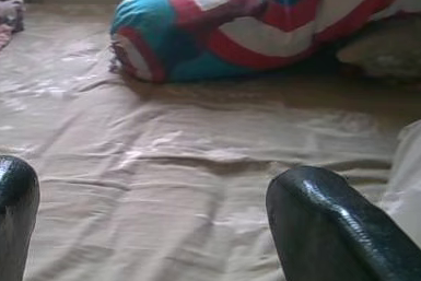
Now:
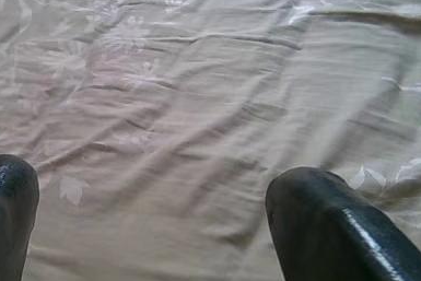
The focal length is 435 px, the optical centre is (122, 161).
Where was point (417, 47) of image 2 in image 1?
[225, 186]
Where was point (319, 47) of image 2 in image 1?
[145, 188]
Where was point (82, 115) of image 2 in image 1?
out of view
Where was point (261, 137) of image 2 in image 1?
[87, 280]
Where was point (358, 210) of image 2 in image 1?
on the gripper
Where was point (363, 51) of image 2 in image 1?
[182, 191]
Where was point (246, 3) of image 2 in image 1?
[84, 150]
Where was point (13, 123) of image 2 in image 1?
out of view
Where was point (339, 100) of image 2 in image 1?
[160, 237]
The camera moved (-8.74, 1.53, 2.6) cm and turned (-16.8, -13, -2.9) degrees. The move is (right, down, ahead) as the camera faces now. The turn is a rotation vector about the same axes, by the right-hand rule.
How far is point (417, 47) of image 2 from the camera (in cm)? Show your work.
Match in image 1: (225, 186)
Lens distortion: too large to triangulate
Estimated depth: about 56.0 cm
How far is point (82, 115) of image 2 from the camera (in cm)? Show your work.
Match in image 1: out of view, so can't triangulate
Estimated depth: about 57.2 cm
